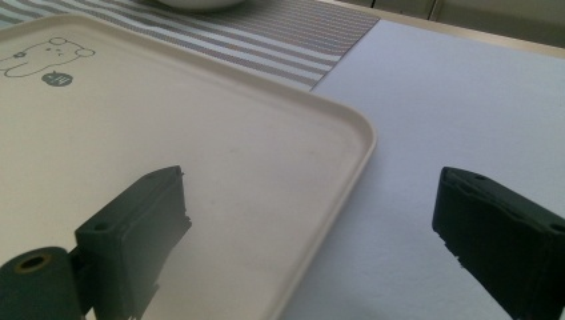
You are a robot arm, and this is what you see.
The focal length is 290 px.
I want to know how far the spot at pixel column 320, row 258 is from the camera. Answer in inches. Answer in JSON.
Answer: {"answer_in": 5.8}
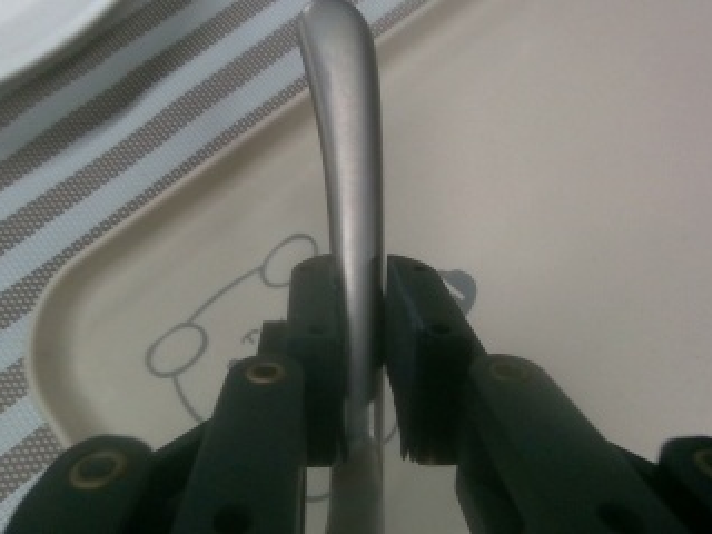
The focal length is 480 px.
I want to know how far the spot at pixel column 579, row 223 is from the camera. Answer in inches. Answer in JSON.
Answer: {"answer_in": 6.9}
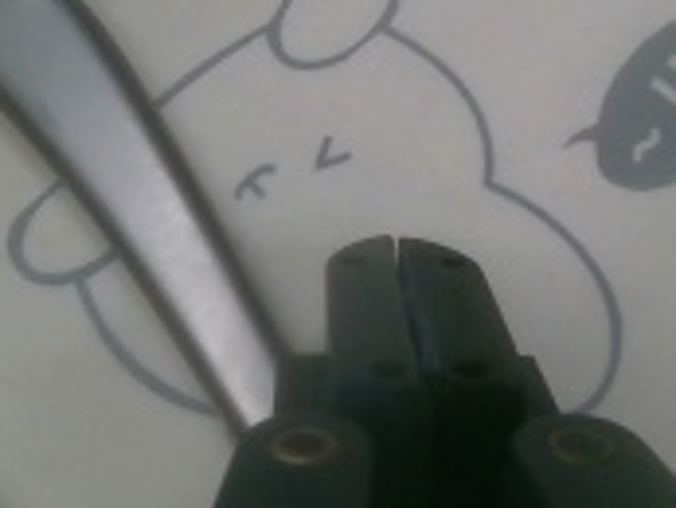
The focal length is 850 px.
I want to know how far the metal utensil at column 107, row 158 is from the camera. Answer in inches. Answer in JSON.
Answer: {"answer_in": 4.5}
